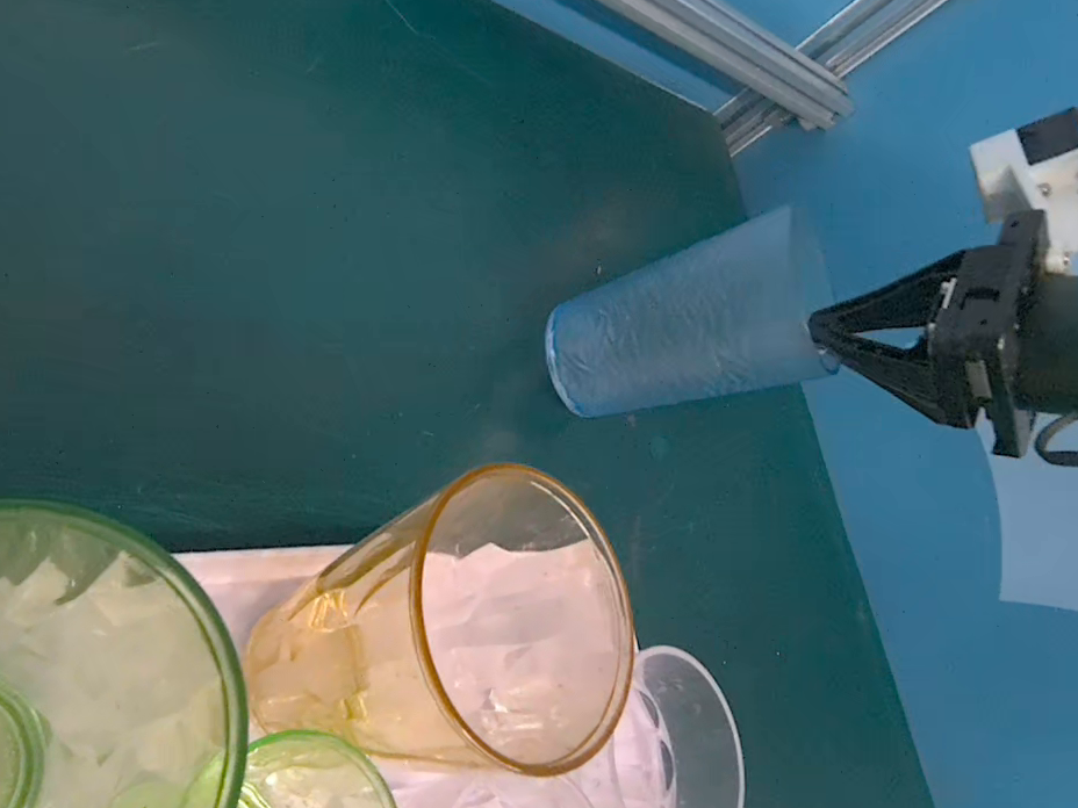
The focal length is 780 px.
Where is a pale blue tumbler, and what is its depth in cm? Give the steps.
Location: (696, 329)
Opposite edges: (674, 254), (703, 398)
Size in pixels = √((703 − 674)² + (398 − 254)²) = 147 px
Real size ≈ 7.3 cm
Distance = focal length × real size ÷ size in pixels = 780 × 7.3 ÷ 147 = 38.7 cm
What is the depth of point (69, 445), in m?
0.284
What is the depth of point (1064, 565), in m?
0.566
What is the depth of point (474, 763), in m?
0.205
